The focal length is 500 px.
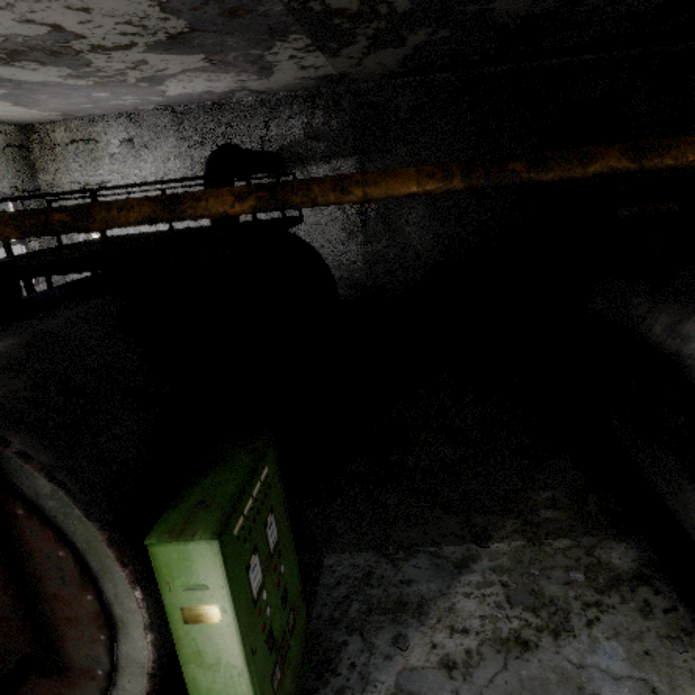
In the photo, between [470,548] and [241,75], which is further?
[241,75]

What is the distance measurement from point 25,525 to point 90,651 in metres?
1.04

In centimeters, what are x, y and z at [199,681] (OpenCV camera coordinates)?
(-100, 232, 384)

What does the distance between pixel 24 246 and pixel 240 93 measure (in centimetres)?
720

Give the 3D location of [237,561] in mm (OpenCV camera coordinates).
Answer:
(-728, 1448, 3681)

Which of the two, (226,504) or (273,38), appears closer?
(226,504)

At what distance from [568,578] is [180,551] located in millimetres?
4321

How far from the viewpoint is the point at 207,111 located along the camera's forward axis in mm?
13491

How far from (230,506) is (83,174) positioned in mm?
14051

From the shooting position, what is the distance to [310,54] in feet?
30.5

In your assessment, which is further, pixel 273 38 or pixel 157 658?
pixel 273 38

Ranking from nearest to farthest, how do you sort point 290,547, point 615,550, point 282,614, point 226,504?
1. point 226,504
2. point 282,614
3. point 290,547
4. point 615,550

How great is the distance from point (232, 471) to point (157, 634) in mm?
1138

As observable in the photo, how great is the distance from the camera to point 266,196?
217cm

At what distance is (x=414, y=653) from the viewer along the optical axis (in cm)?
514

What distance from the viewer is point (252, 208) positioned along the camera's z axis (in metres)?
2.21

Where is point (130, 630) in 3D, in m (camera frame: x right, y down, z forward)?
(-1.43, 1.88, 3.73)

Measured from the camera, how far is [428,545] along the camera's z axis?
254 inches

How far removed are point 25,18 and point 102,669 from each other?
23.8 ft

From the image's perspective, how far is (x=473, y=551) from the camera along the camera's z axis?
20.4 ft

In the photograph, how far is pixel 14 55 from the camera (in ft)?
26.0

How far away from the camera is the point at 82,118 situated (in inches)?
551

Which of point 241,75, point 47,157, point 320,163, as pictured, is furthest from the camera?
point 47,157
